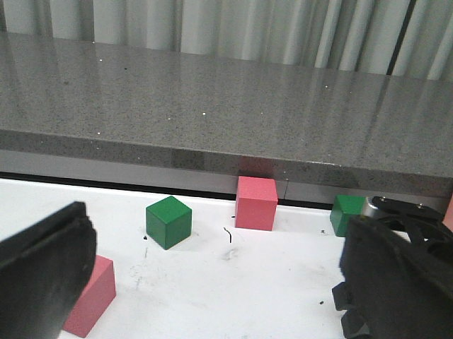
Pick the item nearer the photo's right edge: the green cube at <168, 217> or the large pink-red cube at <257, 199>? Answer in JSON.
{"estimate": "the large pink-red cube"}
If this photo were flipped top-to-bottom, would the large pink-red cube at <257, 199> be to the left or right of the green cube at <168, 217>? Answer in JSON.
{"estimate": "right"}
